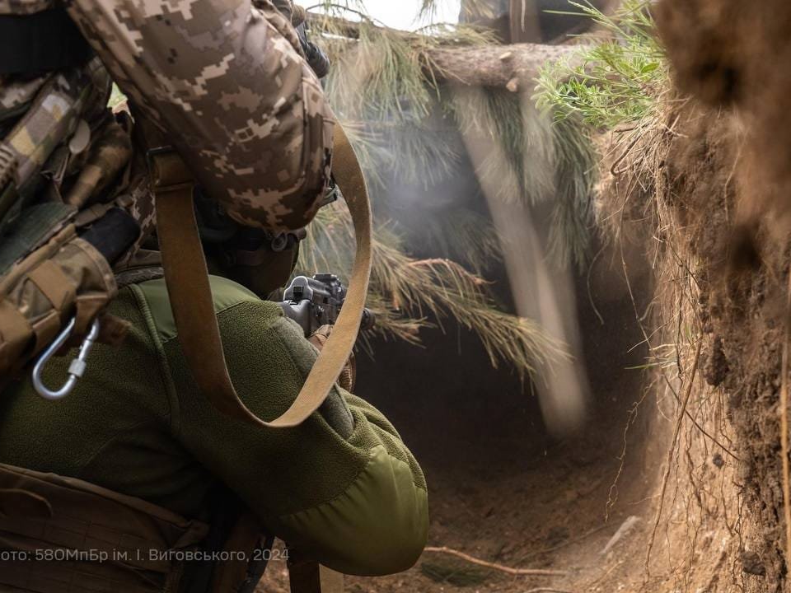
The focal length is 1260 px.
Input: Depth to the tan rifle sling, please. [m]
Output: 1.26 m
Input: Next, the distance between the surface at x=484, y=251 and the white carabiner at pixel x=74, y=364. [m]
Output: 2.53 m
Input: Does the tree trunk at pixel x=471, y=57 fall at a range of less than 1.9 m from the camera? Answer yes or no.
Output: no
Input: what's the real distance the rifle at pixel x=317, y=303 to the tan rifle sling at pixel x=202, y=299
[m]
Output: 0.41 m
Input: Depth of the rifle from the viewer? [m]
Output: 1.66 m
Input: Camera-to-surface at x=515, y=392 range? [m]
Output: 4.12 m
